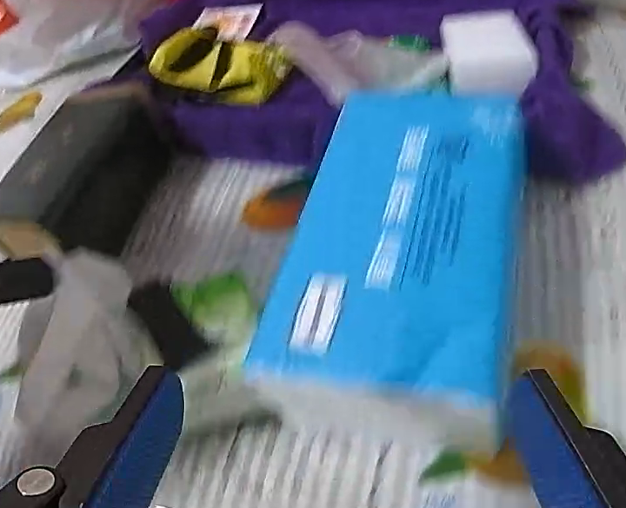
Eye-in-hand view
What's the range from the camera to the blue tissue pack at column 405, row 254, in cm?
18.8
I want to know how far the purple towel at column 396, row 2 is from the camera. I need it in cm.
41.3
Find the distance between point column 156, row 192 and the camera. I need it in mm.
344
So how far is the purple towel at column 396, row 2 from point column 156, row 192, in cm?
25.5
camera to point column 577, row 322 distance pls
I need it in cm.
21.4
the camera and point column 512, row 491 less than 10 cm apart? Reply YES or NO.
NO
